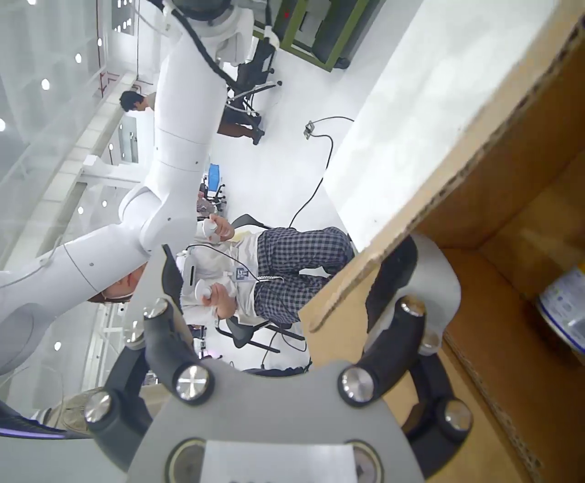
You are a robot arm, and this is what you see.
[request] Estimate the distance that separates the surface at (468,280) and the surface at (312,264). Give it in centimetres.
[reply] 65.6
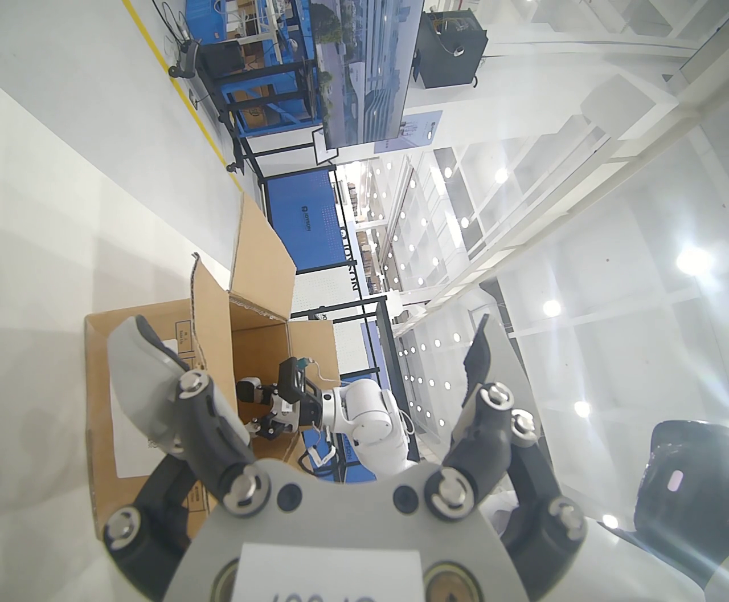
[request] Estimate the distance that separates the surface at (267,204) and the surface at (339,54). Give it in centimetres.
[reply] 204.9
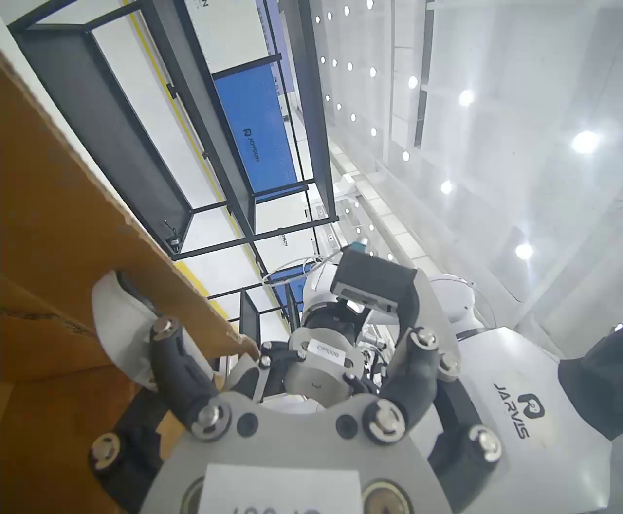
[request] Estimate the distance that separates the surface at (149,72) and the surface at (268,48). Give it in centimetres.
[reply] 111.4
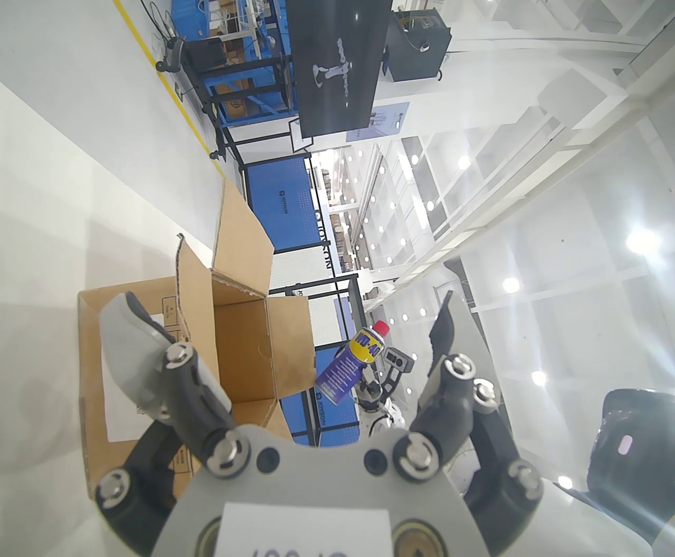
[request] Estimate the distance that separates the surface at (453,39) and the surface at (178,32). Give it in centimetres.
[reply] 294.5
